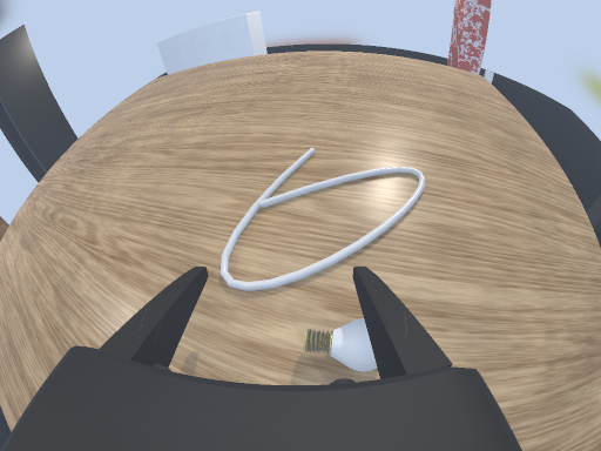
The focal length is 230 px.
Given the spot at (100,302) and the bulb at (344,345), the farther one from the lens is the spot at (100,302).
The picture puts the spot at (382,98) at a depth of 26.5 centimeters.
In camera coordinates, the spot at (242,255) has a depth of 14.4 centimeters.
Checking the spot at (472,40) against the spot at (375,243), the one with less depth is the spot at (375,243).
The straight-line distance between the spot at (242,255) and the spot at (375,243) is 8.3 centimeters.
Measured point to point, the bulb at (344,345) and the spot at (472,40) are 147.9 centimeters apart.
